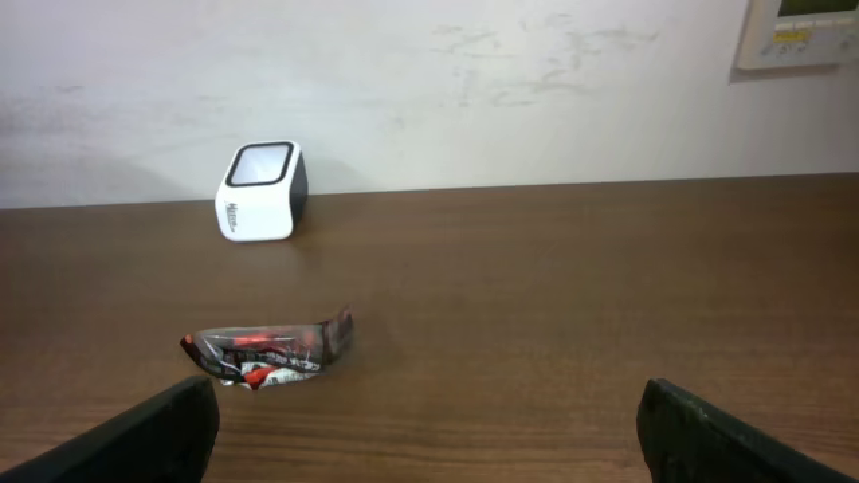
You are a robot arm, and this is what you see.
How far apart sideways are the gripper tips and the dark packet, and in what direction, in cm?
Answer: Left: 12 centimeters
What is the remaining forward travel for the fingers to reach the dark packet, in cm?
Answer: Approx. 18 centimeters
